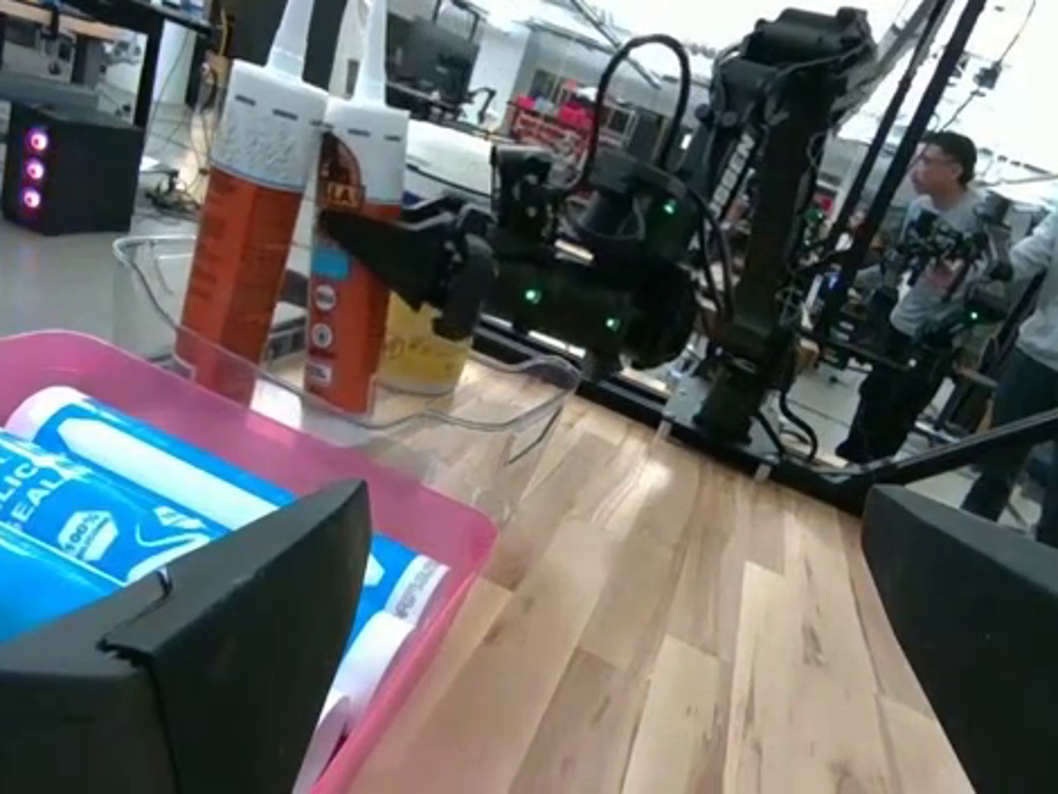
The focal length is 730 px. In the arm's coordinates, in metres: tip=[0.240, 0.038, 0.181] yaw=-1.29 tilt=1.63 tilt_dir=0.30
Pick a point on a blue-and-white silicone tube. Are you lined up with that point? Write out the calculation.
Blue-and-white silicone tube: pixel (95, 516)
Going straight down, the gripper lands: below the picture
Offset right in the picture ≈ -0.163 m
Offset up in the picture ≈ 0.167 m
Picture right, in the arm's axes = (cos(yaw), sin(yaw)) = (cos(-1.29), sin(-1.29)) = (0.277, -0.961)
Picture up, in the arm's axes = (-sin(yaw), cos(yaw)) = (0.961, 0.277)
Move = offset right × picture right + offset up × picture up = -0.163 × (0.277, -0.961) + 0.167 × (0.961, 0.277) = (0.115, 0.203) m
Goal = tip + move = (0.240, 0.038) + (0.115, 0.203) = (0.355, 0.241) m
Distance to move = √(0.115² + 0.203²) = 0.233 m
Lined up (within 0.02 m)? 0.233 ≥ 0.02, so no
